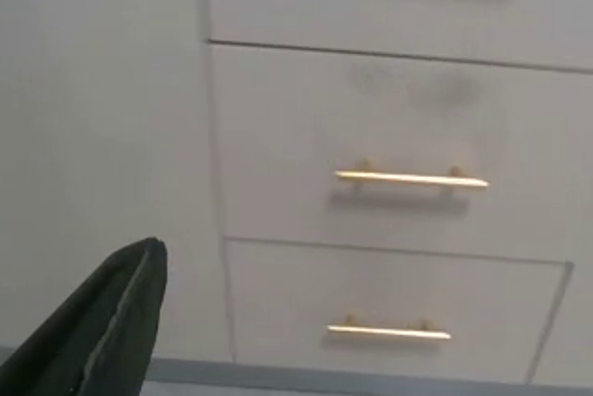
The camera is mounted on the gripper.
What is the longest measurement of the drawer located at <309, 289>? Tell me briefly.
Maybe 368mm.
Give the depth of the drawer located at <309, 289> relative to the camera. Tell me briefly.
Depth: 698mm.
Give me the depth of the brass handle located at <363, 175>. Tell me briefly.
Maybe 593mm.
